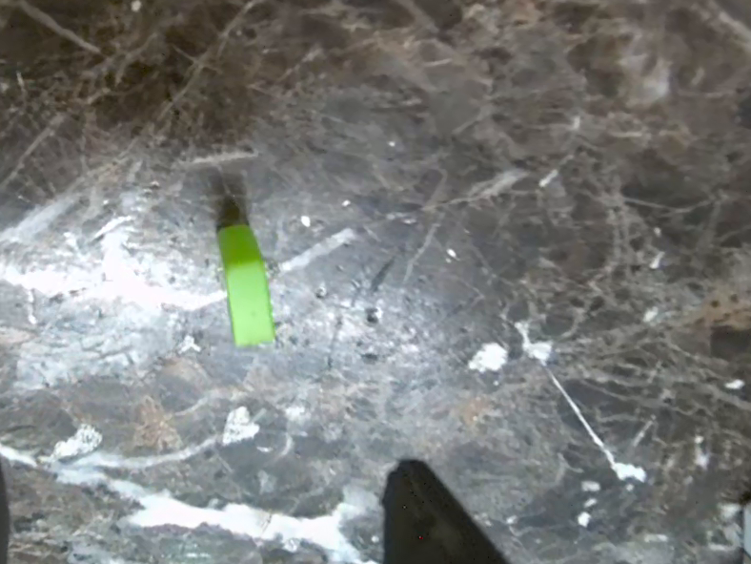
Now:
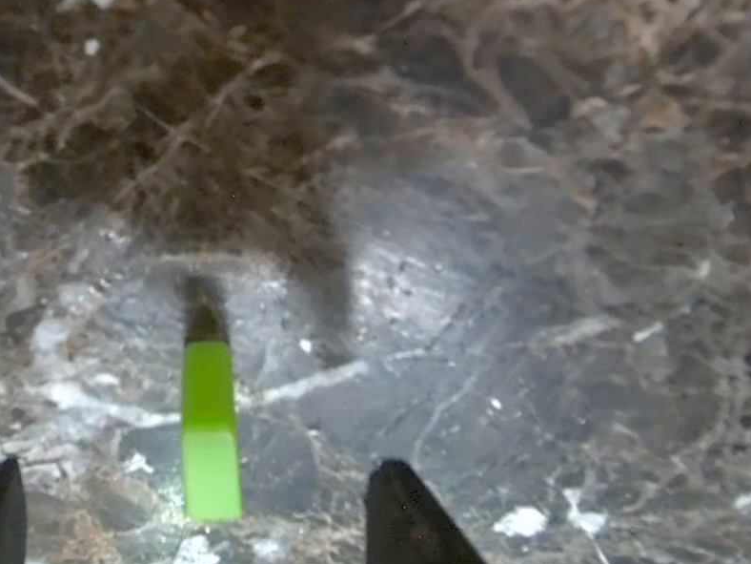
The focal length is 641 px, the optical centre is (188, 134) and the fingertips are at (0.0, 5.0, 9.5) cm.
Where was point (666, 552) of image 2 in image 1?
[603, 370]
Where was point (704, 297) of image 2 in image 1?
[581, 145]
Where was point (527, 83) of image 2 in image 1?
out of view
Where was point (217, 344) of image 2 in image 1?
[240, 228]
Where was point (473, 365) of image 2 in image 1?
[428, 221]
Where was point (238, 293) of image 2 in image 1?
[252, 183]
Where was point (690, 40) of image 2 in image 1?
out of view
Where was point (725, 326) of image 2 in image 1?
[602, 167]
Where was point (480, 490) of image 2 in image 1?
[453, 332]
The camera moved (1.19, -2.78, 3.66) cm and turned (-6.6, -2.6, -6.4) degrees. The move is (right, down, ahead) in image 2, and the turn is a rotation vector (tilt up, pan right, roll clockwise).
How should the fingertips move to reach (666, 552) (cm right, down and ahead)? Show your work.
Same point in image 1: (603, 370)
Lens distortion: small
Corrected for the turn = (603, 370) rotated by (6.6, 2.6, 6.4) degrees = (603, 340)
Disparity in y = 340 − 552 = -212 px
Pixels from centre = 340 − 134 = 206 px
Depth = (focal length × move down − pixels from centre × move ahead) ÷ disparity = (641 × (-2.78) − 206 × 3.66) ÷ (-212) = (-1781.98 − 753.96) ÷ (-212) = -2535.94 ÷ (-212) = 12.0 cm
Right of the camera ≈ 9.0 cm
Down from the camera ≈ 7.4 cm
Offset = (right, down, depth) − fingertips = (9.0, 7.4, 12.0) − (0.0, 5.0, 9.5) = (9.0, 2.4, 2.5) cm
Between the fingers? no
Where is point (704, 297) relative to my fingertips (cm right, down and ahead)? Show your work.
Same point in image 1: (581, 145)
Lens distortion: small
Corrected for the turn = (581, 145) rotated by (6.6, 2.6, 6.4) degrees = (623, 117)
Disparity in y = 117 − 297 = -180 px
Pixels from centre = 117 − 134 = -17 px
Depth = (focal length × move down − pixels from centre × move ahead) ÷ disparity = (641 × (-2.78) − (-17) × 3.66) ÷ (-180) = (-1781.98 − (-62.22)) ÷ (-180) = -1719.76 ÷ (-180) = 9.6 cm
Right of the camera = (x − centre x) × depth ÷ focal length = (704 − 188) × 9.6 ÷ 641 = 7.7 cm
Down from the camera = (y − centre y) × depth ÷ focal length = (297 − 134) × 9.6 ÷ 641 = 2.4 cm
Offset = (right, down, depth) − fingertips = (7.7, 2.4, 9.6) − (0.0, 5.0, 9.5) = (7.7, -2.6, 0.1) cm
Between the fingers? no
